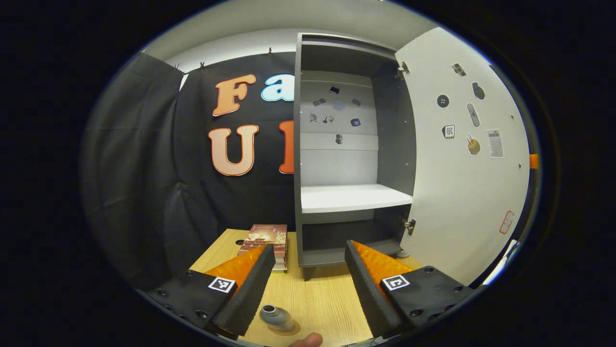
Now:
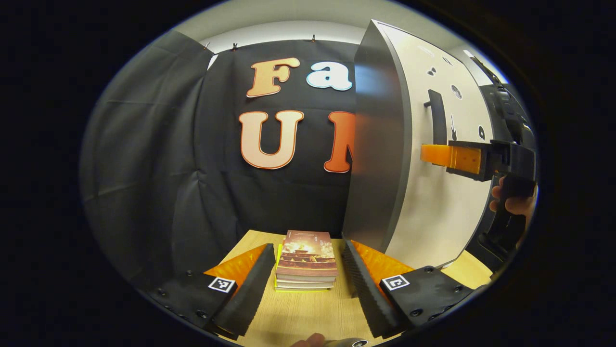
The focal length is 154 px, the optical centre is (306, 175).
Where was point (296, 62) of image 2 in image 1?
[253, 79]
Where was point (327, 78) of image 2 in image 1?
[279, 91]
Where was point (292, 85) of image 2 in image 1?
[249, 101]
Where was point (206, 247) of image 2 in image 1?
[194, 247]
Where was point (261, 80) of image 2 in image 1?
[223, 99]
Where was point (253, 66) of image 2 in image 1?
[217, 86]
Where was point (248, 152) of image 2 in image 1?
[218, 163]
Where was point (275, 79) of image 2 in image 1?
[235, 97]
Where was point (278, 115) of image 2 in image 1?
[238, 130]
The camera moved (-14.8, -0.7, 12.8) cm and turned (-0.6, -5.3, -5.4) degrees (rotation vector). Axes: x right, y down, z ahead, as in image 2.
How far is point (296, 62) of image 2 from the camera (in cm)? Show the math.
Same point in image 1: (253, 79)
Lens distortion: too large to triangulate
Depth by eye ≈ 65.7 cm
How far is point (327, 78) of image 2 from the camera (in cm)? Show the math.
Same point in image 1: (279, 91)
Lens distortion: too large to triangulate
Depth by eye ≈ 67.1 cm
